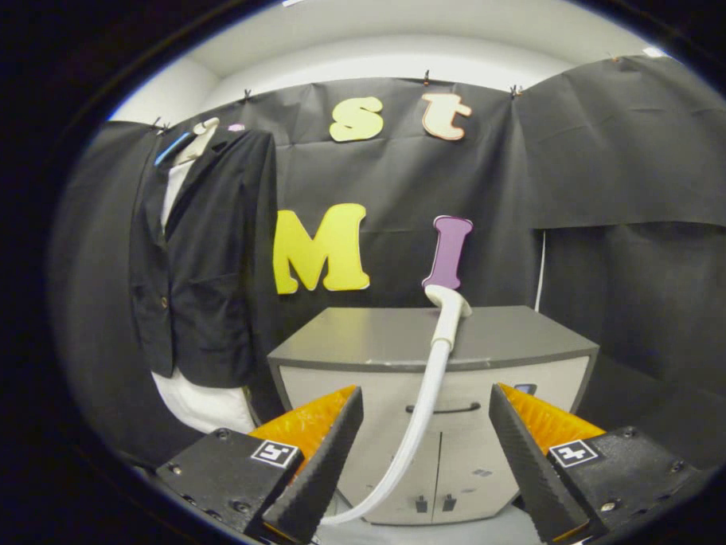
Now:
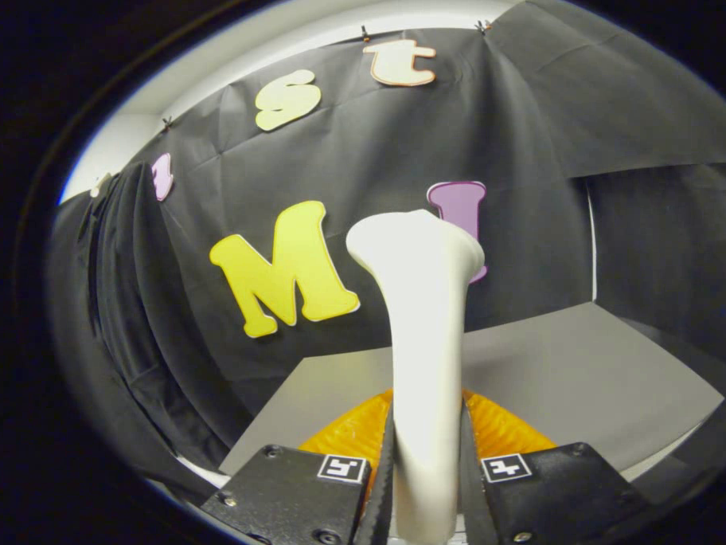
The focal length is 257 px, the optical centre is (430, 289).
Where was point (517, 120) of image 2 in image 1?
[510, 182]
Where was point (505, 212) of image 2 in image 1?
[482, 245]
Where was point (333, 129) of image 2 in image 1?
[385, 156]
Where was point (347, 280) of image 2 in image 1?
[365, 265]
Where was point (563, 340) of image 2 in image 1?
[500, 315]
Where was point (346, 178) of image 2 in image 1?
[384, 195]
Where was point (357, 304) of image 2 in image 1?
[366, 284]
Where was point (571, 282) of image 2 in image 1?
[519, 303]
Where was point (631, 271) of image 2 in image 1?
[562, 295]
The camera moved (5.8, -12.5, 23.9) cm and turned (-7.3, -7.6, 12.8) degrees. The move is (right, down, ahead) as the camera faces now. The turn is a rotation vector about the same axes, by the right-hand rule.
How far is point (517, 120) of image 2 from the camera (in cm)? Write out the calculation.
Match in image 1: (510, 182)
Lens distortion: too large to triangulate
Depth by eye: about 44.8 cm
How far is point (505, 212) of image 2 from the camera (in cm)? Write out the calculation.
Match in image 1: (482, 245)
Lens distortion: too large to triangulate
Depth by eye: about 54.8 cm
